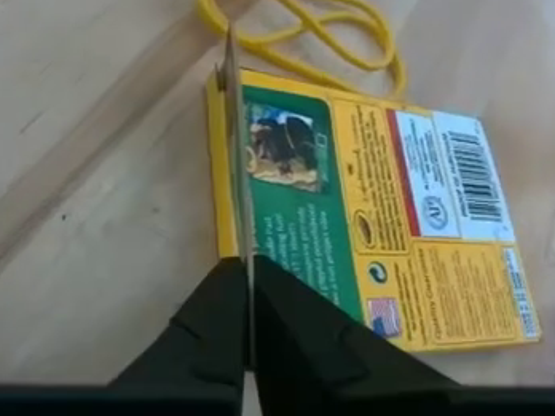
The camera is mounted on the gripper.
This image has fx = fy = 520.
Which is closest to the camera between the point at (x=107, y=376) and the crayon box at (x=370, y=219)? The point at (x=107, y=376)
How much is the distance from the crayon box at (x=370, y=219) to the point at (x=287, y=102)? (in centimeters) 3.6cm
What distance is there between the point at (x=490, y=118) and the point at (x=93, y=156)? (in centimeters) 15.1cm
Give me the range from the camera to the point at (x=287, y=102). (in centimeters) 13.2cm
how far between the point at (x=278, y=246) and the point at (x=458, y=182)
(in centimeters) 7.0cm
